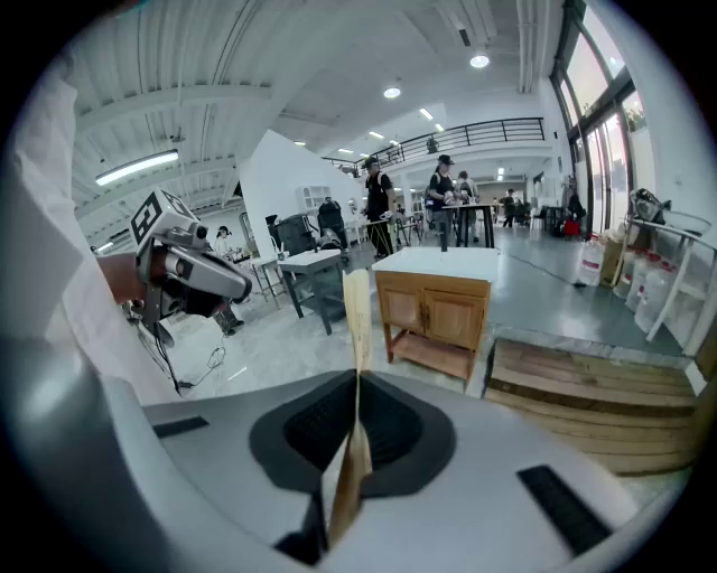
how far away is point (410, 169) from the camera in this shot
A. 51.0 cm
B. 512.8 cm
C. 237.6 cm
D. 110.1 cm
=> B
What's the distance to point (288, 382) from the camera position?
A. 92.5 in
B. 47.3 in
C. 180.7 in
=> B
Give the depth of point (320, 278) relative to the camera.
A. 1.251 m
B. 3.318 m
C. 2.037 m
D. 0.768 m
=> C
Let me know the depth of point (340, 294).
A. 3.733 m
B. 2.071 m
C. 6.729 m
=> B
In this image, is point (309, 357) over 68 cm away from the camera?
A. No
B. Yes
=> B
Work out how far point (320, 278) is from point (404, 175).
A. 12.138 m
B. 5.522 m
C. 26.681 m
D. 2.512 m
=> B
